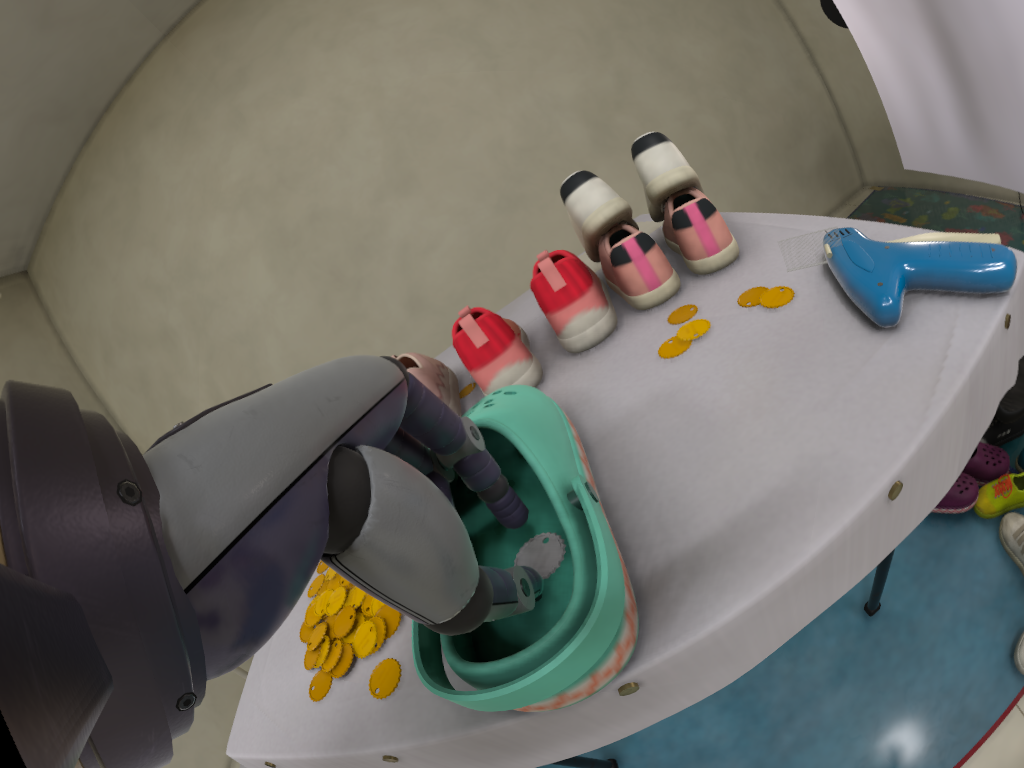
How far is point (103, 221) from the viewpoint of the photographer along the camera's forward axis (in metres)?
1.014

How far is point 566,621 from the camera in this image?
11.5cm

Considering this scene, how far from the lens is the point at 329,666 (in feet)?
0.699

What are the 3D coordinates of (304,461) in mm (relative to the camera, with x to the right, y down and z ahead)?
(-38, 14, 65)

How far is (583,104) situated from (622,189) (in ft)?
1.168

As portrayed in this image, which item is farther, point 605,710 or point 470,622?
point 605,710

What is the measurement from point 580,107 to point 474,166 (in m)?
0.454

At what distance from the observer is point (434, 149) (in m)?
1.196

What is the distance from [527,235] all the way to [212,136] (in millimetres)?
1330

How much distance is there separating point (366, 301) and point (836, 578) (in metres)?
1.466

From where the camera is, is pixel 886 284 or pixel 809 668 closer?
pixel 886 284

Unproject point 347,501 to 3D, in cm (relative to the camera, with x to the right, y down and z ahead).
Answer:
(-3.3, 2.3, 7.3)

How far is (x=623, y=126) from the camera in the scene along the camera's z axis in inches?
48.33

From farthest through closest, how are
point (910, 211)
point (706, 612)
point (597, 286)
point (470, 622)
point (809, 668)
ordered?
1. point (910, 211)
2. point (809, 668)
3. point (597, 286)
4. point (706, 612)
5. point (470, 622)

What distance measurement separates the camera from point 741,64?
44.56 inches

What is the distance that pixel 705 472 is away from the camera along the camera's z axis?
7.19 inches

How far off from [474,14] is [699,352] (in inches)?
60.49

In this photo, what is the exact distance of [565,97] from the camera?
116.9cm

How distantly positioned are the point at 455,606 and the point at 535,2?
68.47 inches

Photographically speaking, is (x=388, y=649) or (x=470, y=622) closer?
(x=470, y=622)

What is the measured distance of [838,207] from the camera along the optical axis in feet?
4.639

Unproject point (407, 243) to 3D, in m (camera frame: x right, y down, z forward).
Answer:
(-0.367, -0.493, 1.309)

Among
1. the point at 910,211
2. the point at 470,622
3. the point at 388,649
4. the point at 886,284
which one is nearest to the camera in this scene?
the point at 470,622
